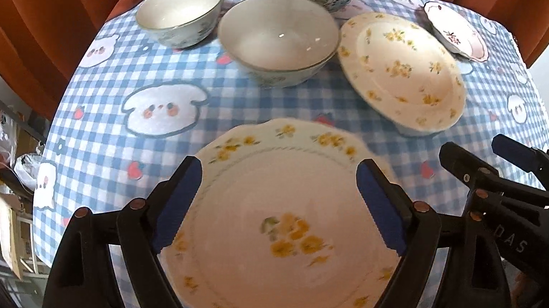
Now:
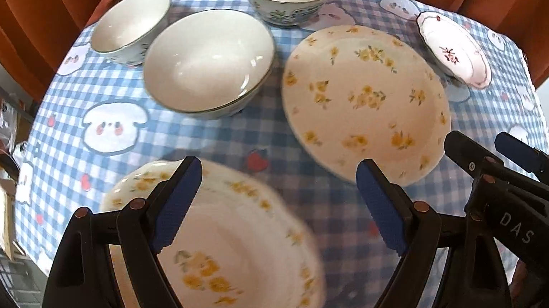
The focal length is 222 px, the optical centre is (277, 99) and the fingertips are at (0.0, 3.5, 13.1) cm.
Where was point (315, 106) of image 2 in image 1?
[366, 73]
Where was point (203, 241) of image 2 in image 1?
[291, 202]
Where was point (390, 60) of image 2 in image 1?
[410, 40]
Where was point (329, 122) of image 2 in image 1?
[379, 85]
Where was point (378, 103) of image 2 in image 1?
[407, 73]
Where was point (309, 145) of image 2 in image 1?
[372, 100]
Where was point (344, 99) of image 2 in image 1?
[383, 70]
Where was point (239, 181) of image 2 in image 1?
[325, 133]
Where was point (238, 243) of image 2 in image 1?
[329, 197]
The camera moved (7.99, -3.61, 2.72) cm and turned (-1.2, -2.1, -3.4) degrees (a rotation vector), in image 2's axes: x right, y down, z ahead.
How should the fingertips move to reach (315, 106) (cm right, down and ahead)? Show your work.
Same point in image 1: (366, 73)
Lens distortion: too large to triangulate
Depth ≈ 21.6 cm
Right of the camera = (x - centre x) × depth / focal length = (315 - 277) × 21.6 / 222 = 3.7 cm
Down from the camera = (y - centre y) × depth / focal length = (106 - 99) × 21.6 / 222 = 0.7 cm
Offset = (right, down, depth) - fingertips = (3.7, 0.7, 21.6) - (0.0, 3.5, 13.1) = (3.7, -2.8, 8.5) cm
Between the fingers? no
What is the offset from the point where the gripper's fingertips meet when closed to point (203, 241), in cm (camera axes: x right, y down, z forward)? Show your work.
Same point in image 1: (291, 202)
Lens distortion: too large to triangulate
Depth ≈ 16.1 cm
Right of the camera ≈ -6.7 cm
Down from the camera ≈ 12.8 cm
Offset = (right, down, depth) - fingertips = (-6.7, 12.8, 16.1) - (0.0, 3.5, 13.1) = (-6.7, 9.3, 3.0) cm
Between the fingers? no
